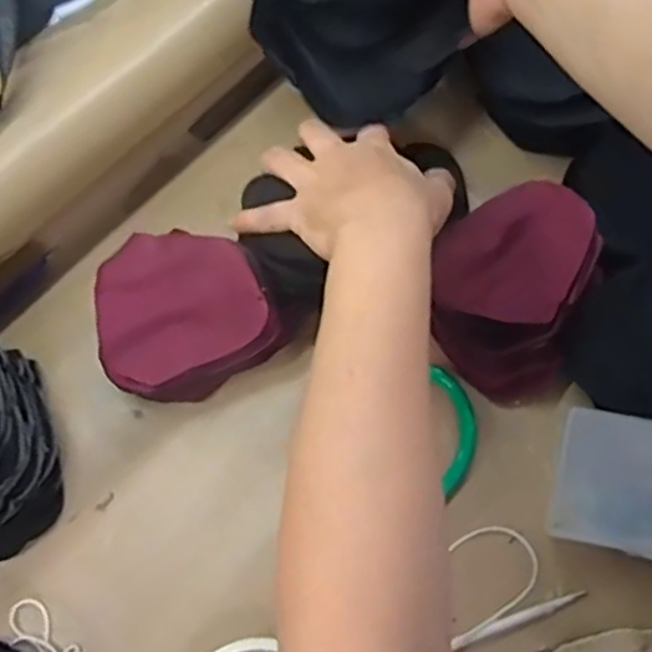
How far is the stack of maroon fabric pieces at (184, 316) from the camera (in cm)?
46.4
